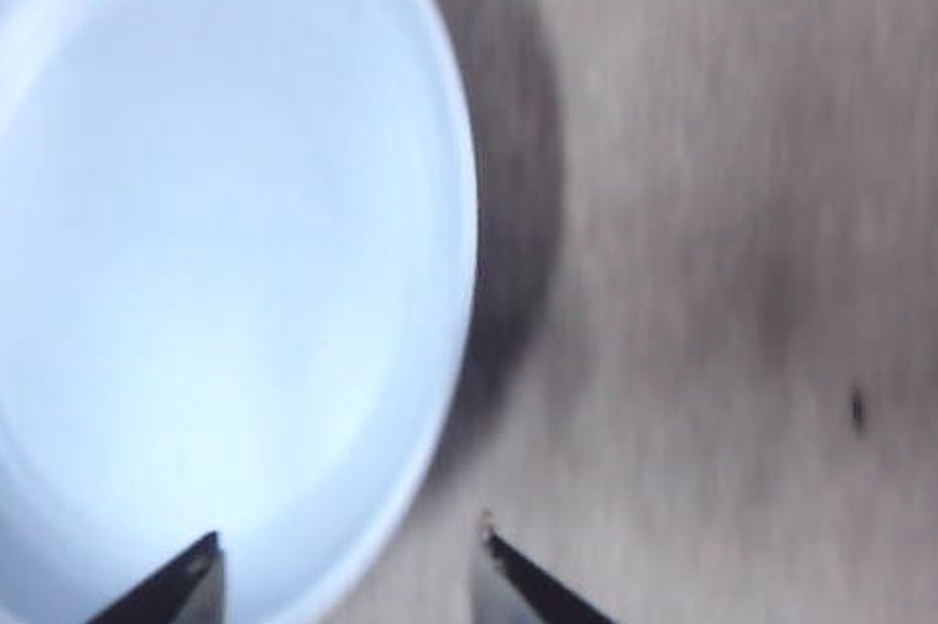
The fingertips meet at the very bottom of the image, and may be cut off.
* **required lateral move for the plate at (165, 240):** left
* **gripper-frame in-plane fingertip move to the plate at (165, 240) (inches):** left by 1.9, up by 0.9
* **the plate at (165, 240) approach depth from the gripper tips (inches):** 5.0
